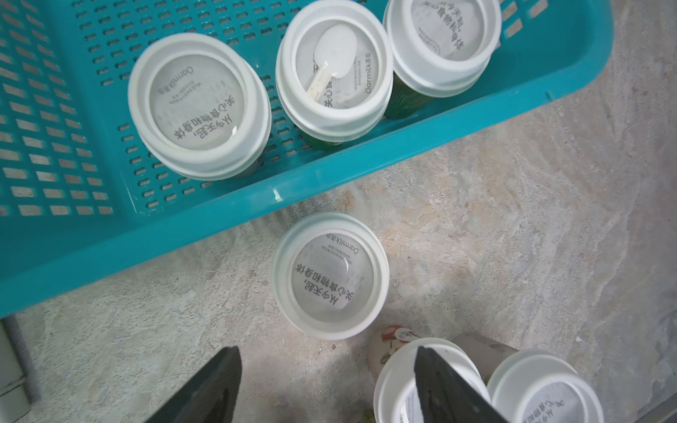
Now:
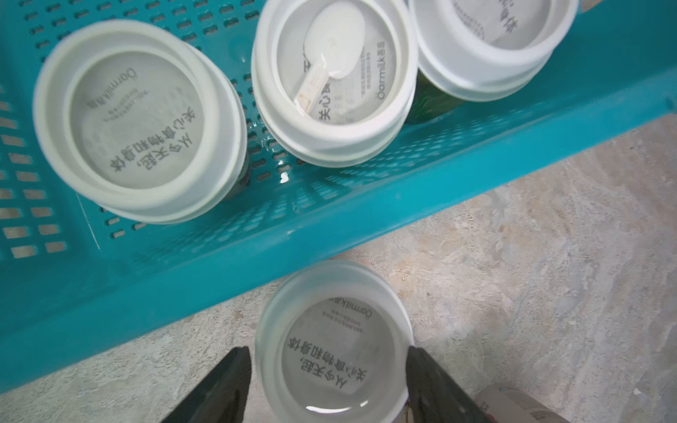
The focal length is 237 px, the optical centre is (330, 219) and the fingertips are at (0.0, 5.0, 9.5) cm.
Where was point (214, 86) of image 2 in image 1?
[255, 79]
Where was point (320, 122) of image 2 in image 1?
[325, 106]
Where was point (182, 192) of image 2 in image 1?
[227, 153]
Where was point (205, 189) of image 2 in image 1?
[243, 152]
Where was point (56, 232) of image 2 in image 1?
[105, 199]
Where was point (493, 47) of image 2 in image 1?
[446, 60]
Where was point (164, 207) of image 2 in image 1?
[215, 164]
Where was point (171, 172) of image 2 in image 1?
[218, 140]
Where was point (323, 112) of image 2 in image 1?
[327, 102]
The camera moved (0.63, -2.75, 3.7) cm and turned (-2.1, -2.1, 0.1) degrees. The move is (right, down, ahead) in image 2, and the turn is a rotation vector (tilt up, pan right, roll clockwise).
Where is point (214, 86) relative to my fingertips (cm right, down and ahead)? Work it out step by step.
Match in image 1: (255, 79)
Lens distortion: small
Without the rotation = (255, 79) rotated by (2.1, 2.1, -0.1) degrees = (263, 69)
Disparity in x = 263 − 214 = 49 px
Pixels from centre = 263 − 330 = -67 px
Depth = (focal length × move right − pixels from centre × move ahead) / disparity = (237 × 0.63 − (-67) × 3.7) / 49 = (149.31 − (-247.9)) / 49 = 397.21 / 49 = 8.1 cm
Right of the camera ≈ -3.9 cm
Down from the camera ≈ -4.3 cm
From the fingertips = (right, down, depth) − fingertips = (-3.9, -4.3, 8.1) − (0.0, 5.0, 9.5) = (-3.9, -9.3, -1.4) cm
Is that point where the fingertips would close? no
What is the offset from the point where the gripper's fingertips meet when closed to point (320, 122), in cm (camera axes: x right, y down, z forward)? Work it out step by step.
Match in image 1: (325, 106)
Lens distortion: small, but non-square pixels can throw off triangulation
Depth ≈ 9.3 cm
Right of the camera ≈ -0.4 cm
Down from the camera ≈ -3.6 cm
From the fingertips = (right, down, depth) − fingertips = (-0.4, -3.6, 9.3) − (0.0, 5.0, 9.5) = (-0.4, -8.6, -0.2) cm
Is that point where the fingertips would close? no
